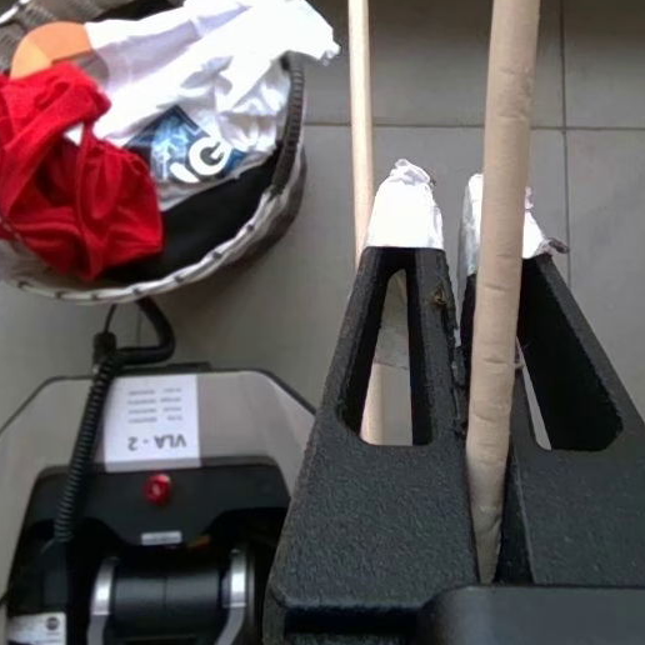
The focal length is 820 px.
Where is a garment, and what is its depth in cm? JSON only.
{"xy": [36, 164], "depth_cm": 71.0}
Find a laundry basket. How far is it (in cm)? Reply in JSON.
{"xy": [75, 0], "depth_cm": 85.6}
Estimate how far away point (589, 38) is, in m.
1.172
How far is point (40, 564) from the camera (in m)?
0.859
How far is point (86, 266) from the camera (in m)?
0.771
